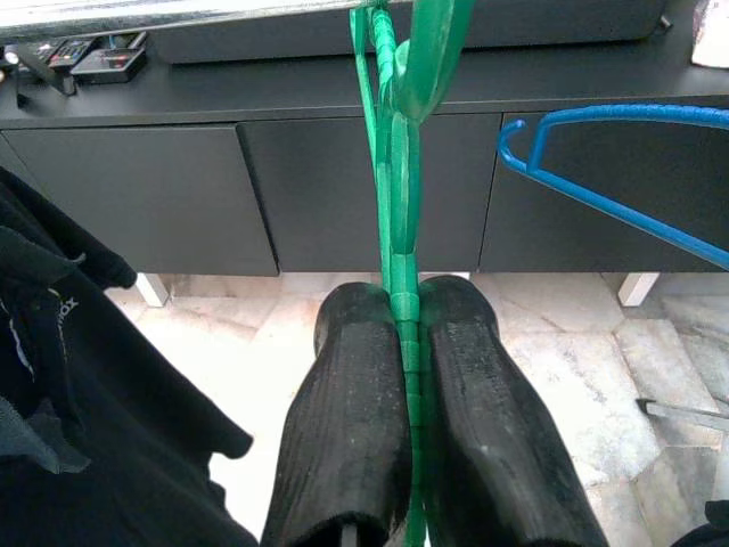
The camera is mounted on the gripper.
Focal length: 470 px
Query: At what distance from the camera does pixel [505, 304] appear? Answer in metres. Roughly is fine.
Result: 1.07m
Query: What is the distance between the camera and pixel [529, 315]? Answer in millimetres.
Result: 1043mm
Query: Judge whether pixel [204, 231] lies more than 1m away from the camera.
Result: no
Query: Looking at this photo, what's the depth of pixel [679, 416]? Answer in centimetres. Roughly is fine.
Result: 85cm
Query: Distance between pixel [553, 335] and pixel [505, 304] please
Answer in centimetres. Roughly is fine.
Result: 12cm
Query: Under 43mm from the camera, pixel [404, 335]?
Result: no
